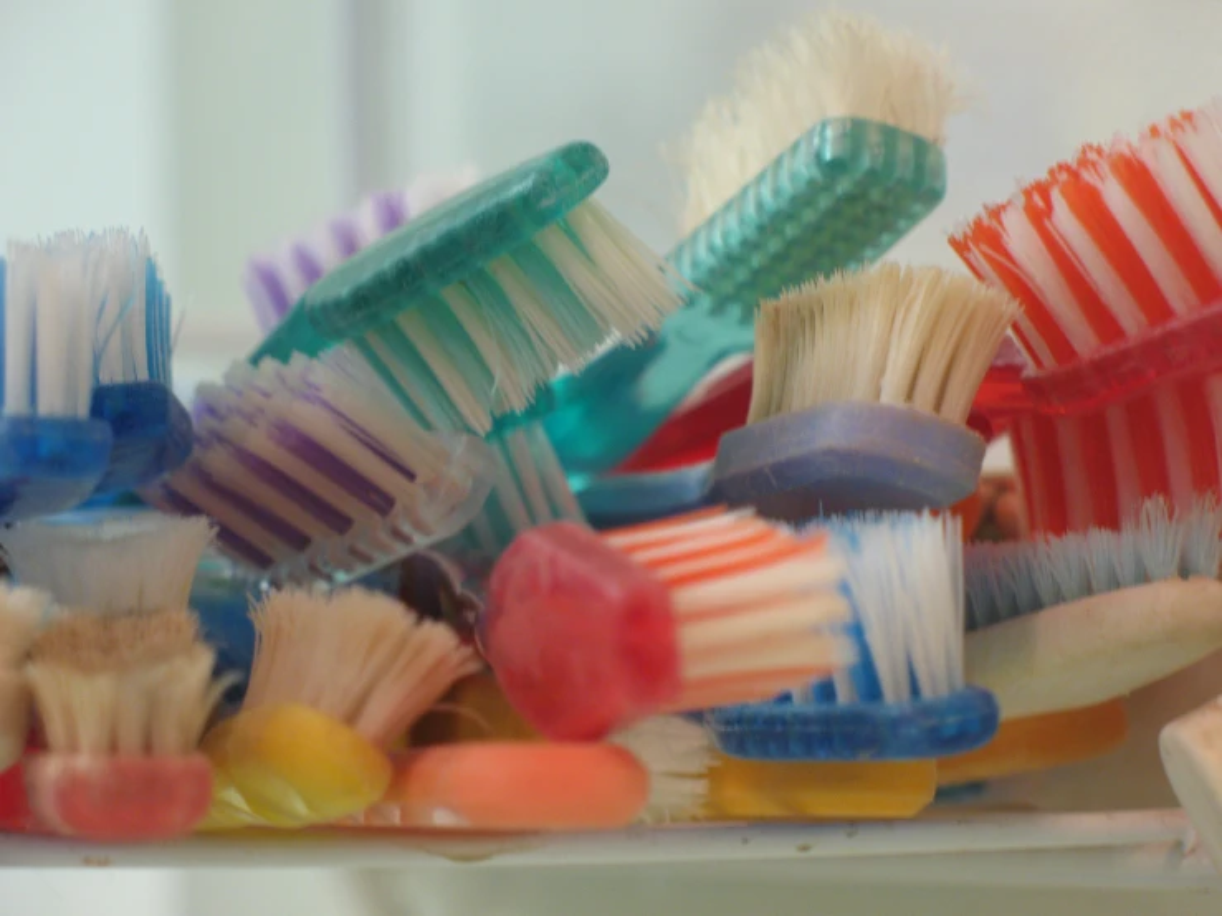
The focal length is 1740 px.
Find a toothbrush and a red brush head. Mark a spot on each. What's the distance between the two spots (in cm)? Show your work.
Toothbrush: pixel (773, 212), depth ≈ 12.0 cm
Red brush head: pixel (579, 634), depth ≈ 9.4 cm
Difference across the image ≈ 2.9 cm
Depth difference = 12.0 - 9.4 = 2.6 cm
Distance = √(difference across the image² + depth difference²) = √(2.9² + 2.6²) = 3.9 cm
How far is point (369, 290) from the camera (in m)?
0.108
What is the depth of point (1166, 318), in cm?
11.5
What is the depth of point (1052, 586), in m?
0.112
